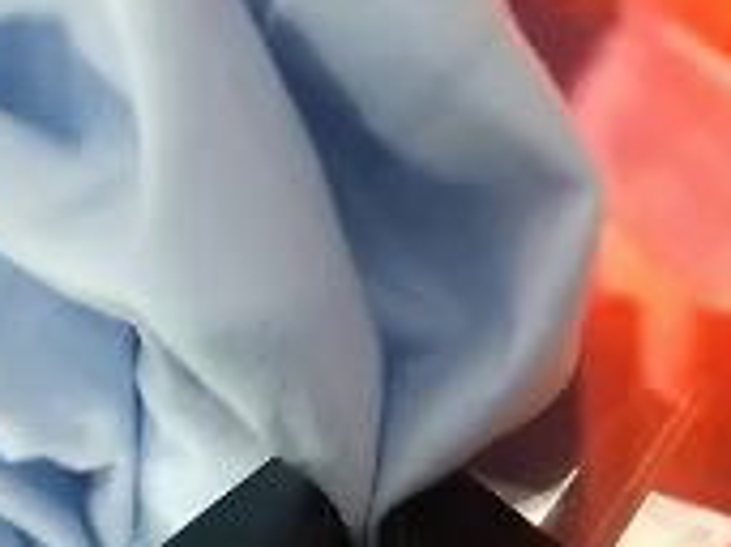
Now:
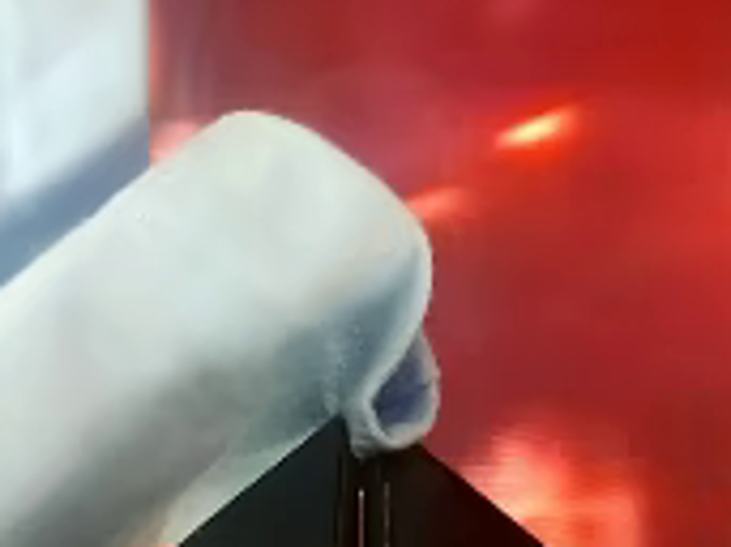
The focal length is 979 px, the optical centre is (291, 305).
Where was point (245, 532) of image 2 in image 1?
on the gripper
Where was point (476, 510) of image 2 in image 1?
on the gripper
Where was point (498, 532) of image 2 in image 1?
on the gripper
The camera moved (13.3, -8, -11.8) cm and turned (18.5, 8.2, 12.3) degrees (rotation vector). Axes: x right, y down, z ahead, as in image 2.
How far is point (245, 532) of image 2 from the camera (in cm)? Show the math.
Same point in image 1: it moves with the camera, so can't triangulate
Depth ≈ 11.8 cm
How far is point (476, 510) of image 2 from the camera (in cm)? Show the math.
Same point in image 1: it moves with the camera, so can't triangulate
Depth ≈ 12.6 cm
